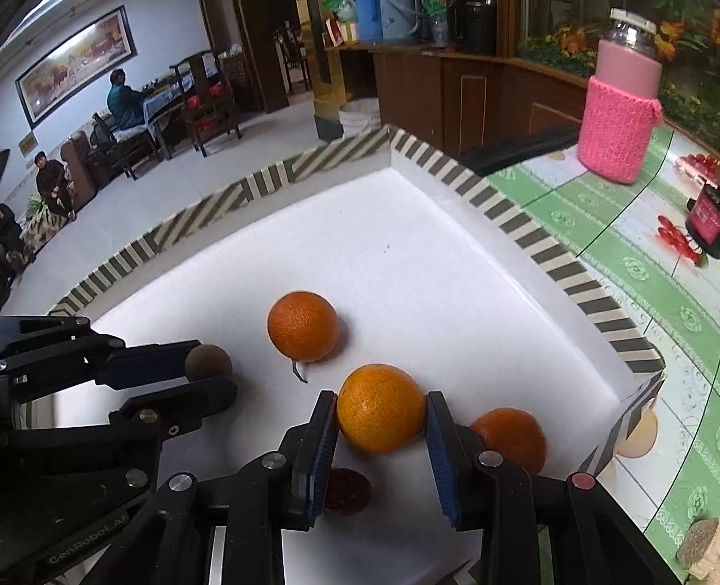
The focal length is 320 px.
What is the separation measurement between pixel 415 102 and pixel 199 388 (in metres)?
1.432

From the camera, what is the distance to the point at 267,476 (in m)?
0.068

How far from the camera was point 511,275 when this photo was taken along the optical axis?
0.157 m

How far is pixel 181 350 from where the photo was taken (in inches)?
5.16

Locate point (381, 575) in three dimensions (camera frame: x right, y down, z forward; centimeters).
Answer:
(0.6, 10.4, 8.3)

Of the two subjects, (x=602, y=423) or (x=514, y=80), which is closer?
(x=602, y=423)

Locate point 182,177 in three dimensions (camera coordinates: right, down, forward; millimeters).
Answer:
(-1504, -999, 2269)

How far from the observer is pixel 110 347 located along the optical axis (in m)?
0.107

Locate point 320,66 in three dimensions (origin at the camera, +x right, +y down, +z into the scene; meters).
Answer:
(-0.275, -1.462, 1.663)

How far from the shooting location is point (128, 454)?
2.80 inches

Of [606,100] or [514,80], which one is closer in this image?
[606,100]

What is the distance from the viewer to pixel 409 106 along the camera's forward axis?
124.7cm

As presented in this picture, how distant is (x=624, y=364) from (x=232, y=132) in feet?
11.422

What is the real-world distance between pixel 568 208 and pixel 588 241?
4.0 cm

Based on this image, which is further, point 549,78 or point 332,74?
point 332,74

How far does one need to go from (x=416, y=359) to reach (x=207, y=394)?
3.66 inches

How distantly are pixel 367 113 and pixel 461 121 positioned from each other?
23.11 inches

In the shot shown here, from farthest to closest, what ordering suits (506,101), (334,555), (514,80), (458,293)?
(506,101) → (514,80) → (458,293) → (334,555)

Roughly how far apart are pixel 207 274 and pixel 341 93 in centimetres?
193.9

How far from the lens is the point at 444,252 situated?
17.4cm

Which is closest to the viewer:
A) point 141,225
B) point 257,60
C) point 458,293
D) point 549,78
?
point 458,293

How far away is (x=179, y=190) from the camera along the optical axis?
6.878 ft

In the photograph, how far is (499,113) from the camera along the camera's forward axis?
3.519 ft
